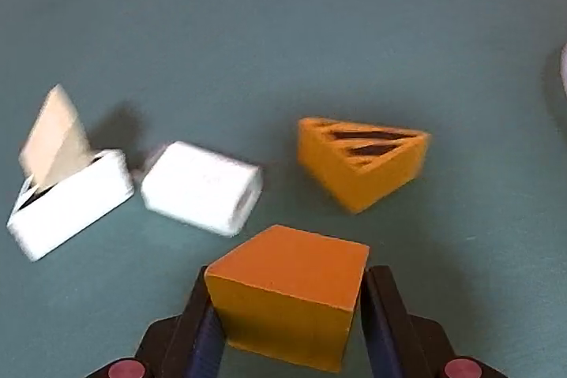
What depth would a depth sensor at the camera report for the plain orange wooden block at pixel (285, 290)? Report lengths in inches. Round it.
4 in.
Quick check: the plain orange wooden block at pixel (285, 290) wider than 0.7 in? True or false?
True.
